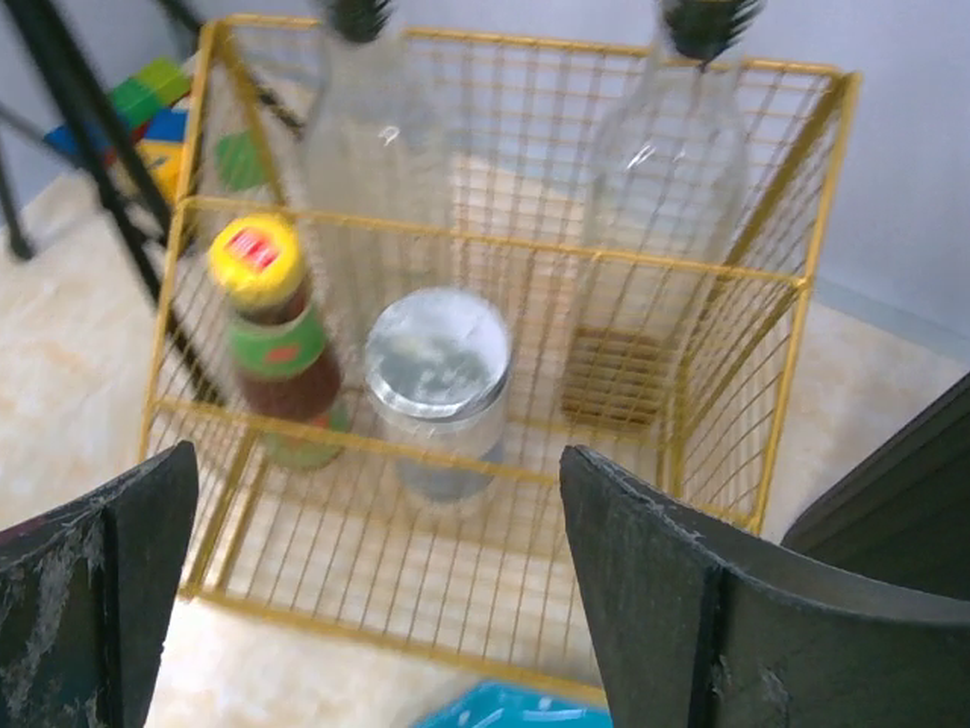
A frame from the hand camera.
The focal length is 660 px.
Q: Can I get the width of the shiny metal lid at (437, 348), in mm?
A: 56mm
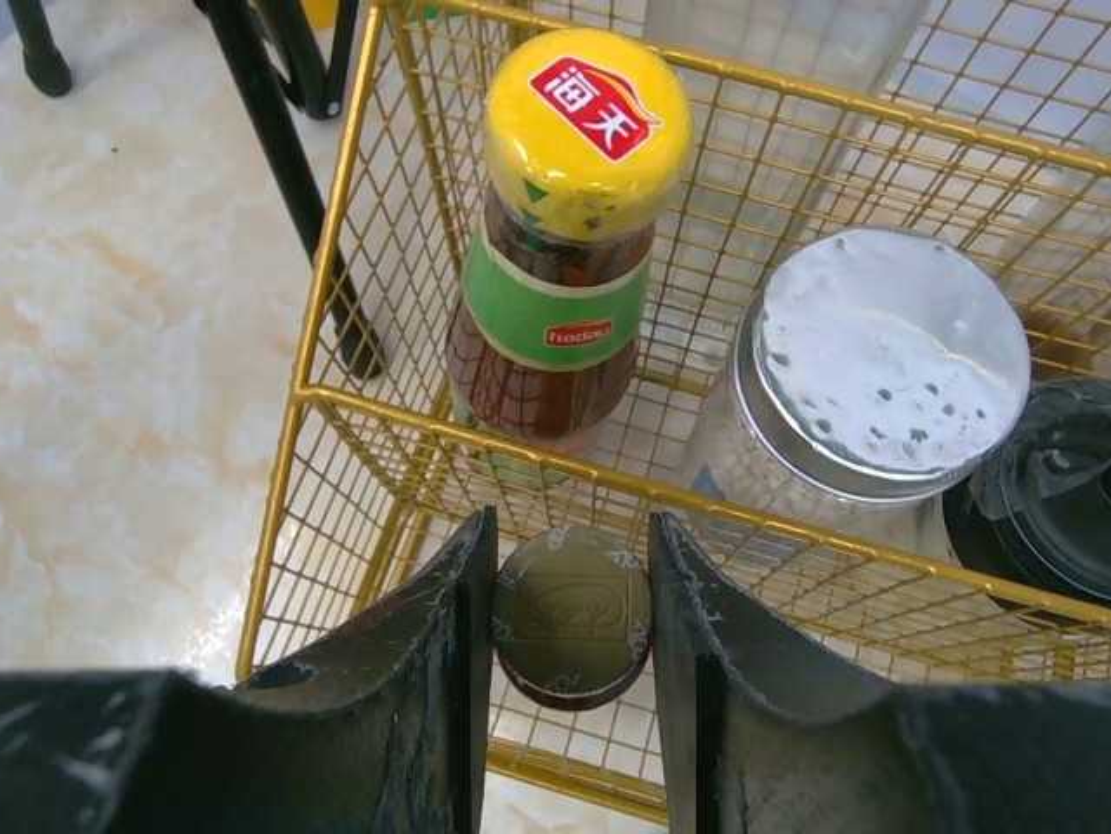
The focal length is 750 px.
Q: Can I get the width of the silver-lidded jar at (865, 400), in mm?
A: 54mm
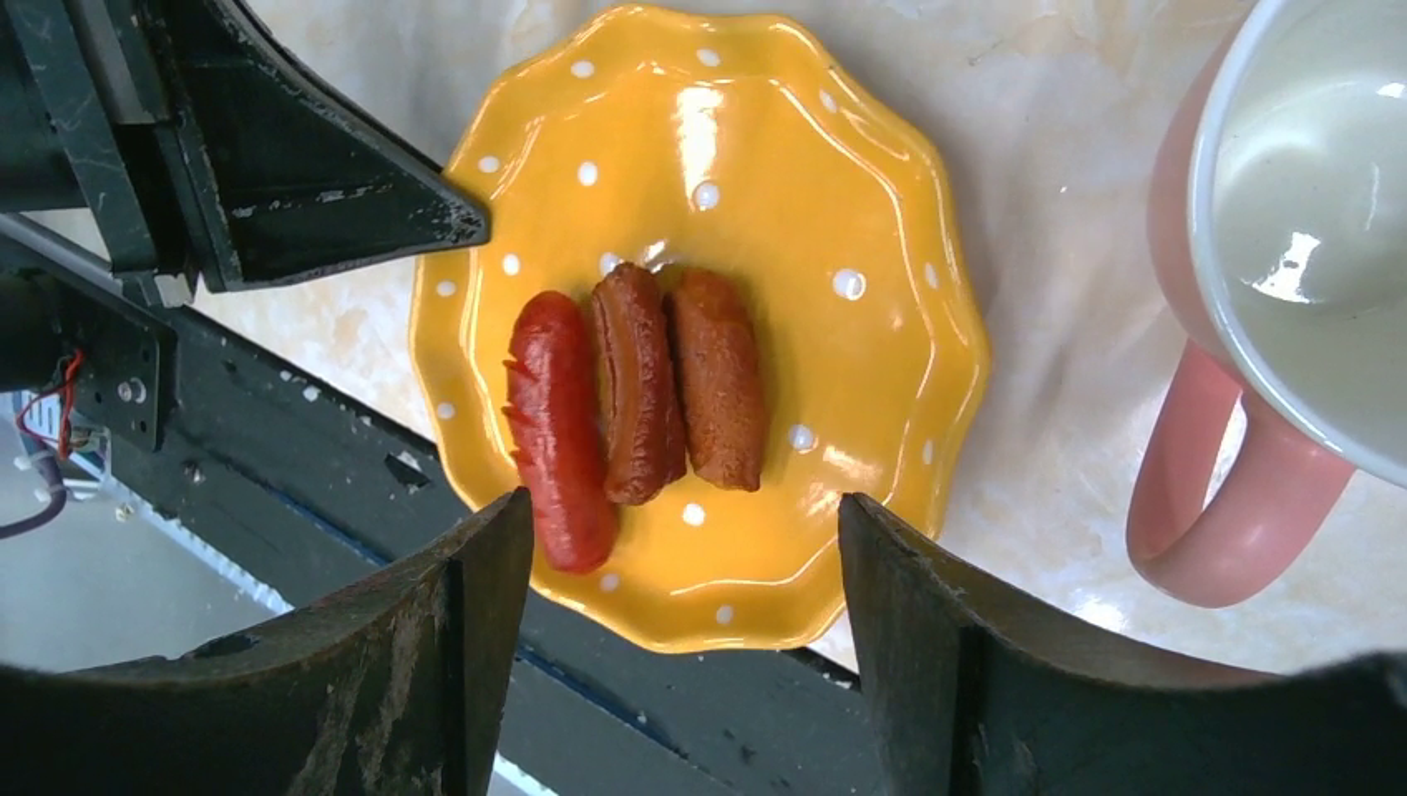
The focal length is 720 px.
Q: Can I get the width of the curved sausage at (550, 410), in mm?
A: 27mm
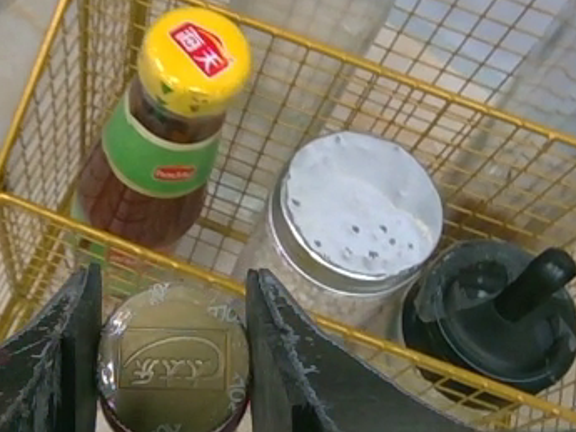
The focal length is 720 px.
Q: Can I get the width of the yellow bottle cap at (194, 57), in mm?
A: 32mm
